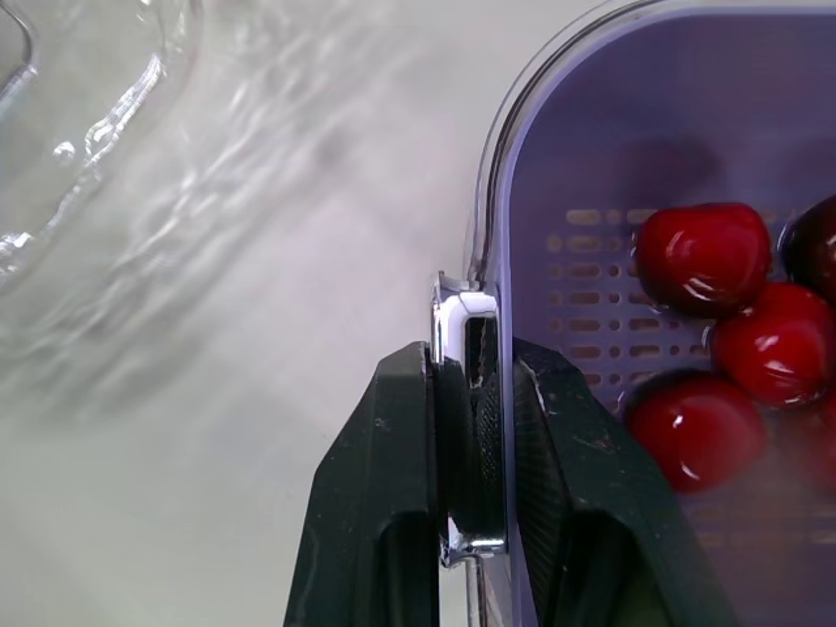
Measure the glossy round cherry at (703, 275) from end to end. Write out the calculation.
Actual size ≈ 2.9 cm
Edge pixels: (703, 205), (703, 316)
Apparent size = 316 − 205 = 111 px
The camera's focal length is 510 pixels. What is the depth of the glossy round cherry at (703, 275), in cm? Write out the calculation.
Distance from the camera = focal length × actual size / apparent size = 510 × 2.9 / 111 = 13.3 cm
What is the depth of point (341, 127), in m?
0.17
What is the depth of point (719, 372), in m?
0.14
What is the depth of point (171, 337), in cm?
16.7
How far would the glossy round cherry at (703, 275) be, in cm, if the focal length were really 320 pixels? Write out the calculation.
Distance from the camera = focal length × actual size / apparent size = 320 × 2.9 / 111 = 8.4 cm
